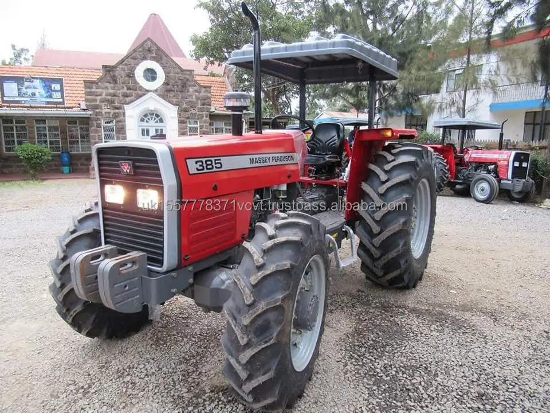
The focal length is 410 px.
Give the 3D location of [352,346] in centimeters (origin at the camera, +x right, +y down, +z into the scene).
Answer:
(58, 103, 304)

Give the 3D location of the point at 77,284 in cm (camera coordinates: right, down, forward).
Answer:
(-109, 43, 225)

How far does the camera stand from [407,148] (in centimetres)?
392

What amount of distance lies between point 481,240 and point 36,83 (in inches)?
592

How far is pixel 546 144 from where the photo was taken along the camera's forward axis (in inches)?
488

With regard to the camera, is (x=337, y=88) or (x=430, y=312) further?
(x=337, y=88)

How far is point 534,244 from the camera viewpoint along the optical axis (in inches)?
244

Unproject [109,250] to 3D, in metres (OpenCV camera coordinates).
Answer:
(-0.97, 0.26, 2.40)

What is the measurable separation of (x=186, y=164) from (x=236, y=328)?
941 millimetres

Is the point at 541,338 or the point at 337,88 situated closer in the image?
the point at 541,338

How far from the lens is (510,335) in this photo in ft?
10.6

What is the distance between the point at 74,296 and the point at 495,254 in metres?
5.13

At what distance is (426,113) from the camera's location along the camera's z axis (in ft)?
52.2

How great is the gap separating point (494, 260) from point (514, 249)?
0.83 meters

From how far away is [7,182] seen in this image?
13.2 meters

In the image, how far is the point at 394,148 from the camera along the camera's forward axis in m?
4.07

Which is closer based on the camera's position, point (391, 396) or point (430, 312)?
point (391, 396)

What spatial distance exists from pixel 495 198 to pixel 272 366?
35.6 feet

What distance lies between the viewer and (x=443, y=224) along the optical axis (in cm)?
745

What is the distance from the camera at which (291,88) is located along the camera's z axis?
65.8ft

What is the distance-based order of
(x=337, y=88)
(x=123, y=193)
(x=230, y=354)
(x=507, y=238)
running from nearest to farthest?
(x=230, y=354) < (x=123, y=193) < (x=507, y=238) < (x=337, y=88)

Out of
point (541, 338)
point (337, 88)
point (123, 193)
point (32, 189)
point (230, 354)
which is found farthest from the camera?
point (337, 88)

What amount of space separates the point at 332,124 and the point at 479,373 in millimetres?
2811
